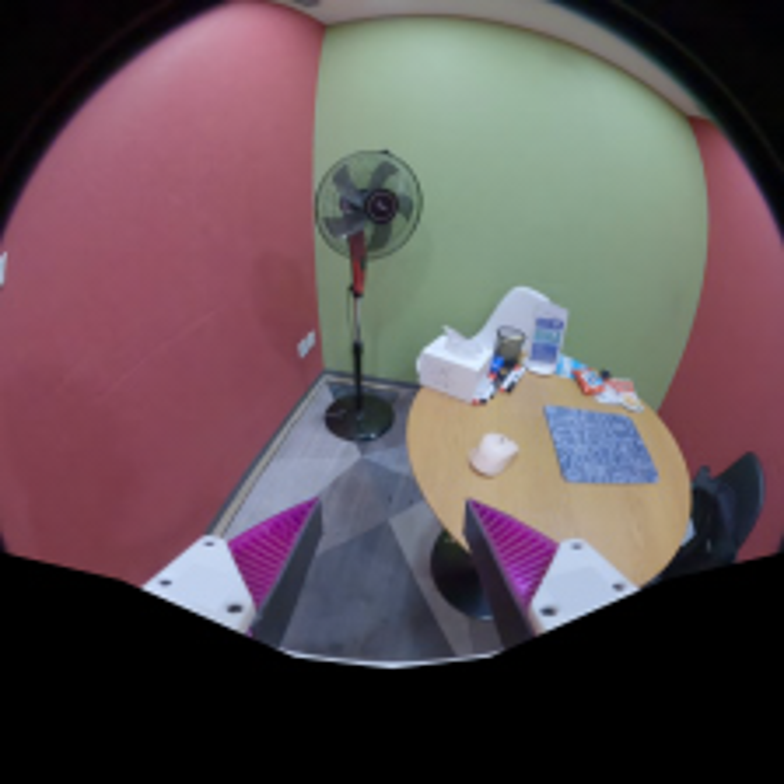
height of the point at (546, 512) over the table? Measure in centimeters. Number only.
0.0
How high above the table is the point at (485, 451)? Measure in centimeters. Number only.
3.8
